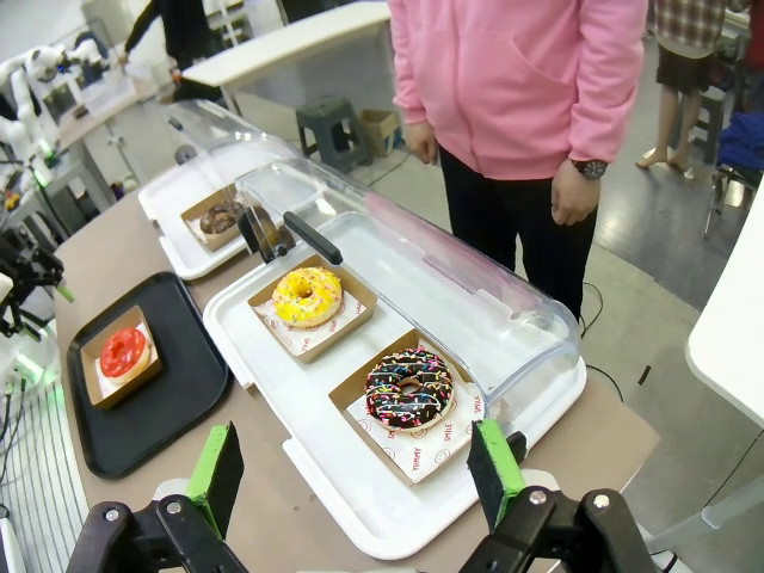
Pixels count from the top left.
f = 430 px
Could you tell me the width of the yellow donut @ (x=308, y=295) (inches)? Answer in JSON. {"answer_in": 3.8}
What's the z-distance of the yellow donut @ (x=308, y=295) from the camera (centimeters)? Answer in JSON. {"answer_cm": 58.2}
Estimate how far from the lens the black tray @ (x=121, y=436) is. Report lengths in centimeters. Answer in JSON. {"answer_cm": 51.0}
